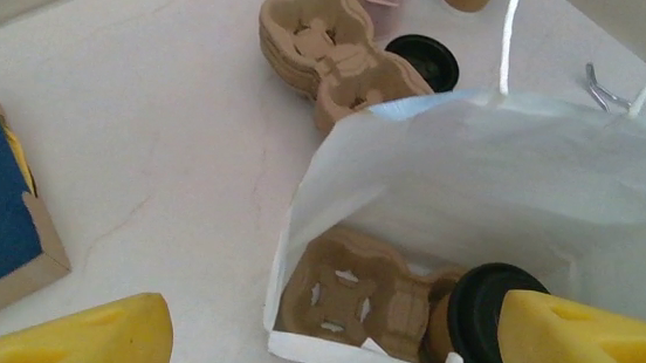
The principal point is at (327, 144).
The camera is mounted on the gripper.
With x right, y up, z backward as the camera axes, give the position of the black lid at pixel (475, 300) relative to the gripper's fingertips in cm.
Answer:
(10.2, -7.4, -22.7)
